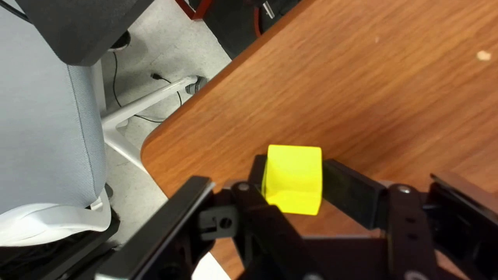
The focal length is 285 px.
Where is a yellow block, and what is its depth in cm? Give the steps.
Pixel: (293, 180)
Edge pixels: (262, 177), (322, 182)
Apparent size = √((322 - 262)² + (182 - 177)²) = 60 px
True size ≈ 3.1 cm
Distance from the camera = focal length × true size / apparent size = 285 × 3.1 / 60 = 14.7 cm
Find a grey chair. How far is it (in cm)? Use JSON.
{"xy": [47, 128], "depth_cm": 56.4}
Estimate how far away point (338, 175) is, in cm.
13.9
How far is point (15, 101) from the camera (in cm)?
56.9
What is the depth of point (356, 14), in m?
0.143
